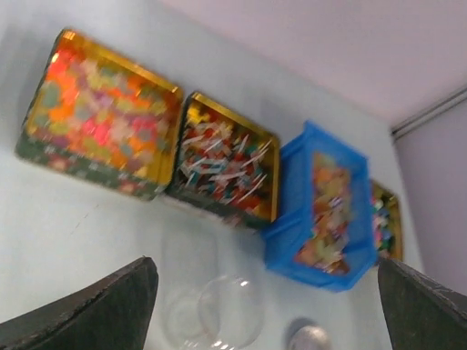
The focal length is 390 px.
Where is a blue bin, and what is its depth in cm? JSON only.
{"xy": [287, 235], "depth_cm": 58.0}
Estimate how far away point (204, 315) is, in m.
0.523
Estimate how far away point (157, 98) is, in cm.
57.8
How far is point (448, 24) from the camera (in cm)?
77.5
